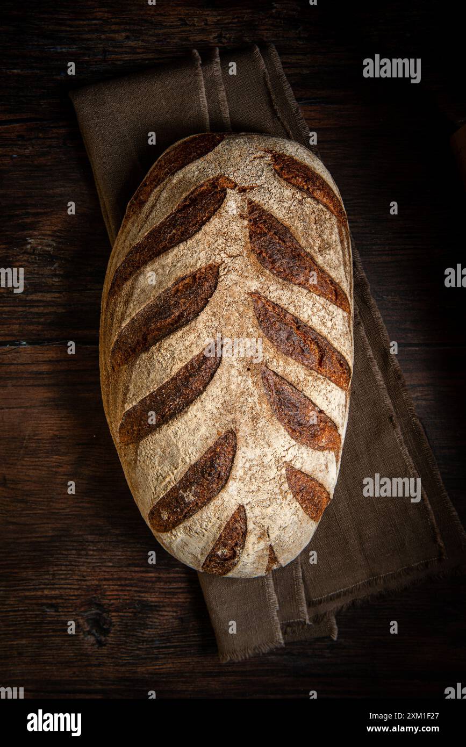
Width-wise, the oval bread loaf near (231, 348) comes in at 15.7 centimetres.
The estimated length of the oval bread loaf near (231, 348) is 27.5 centimetres.
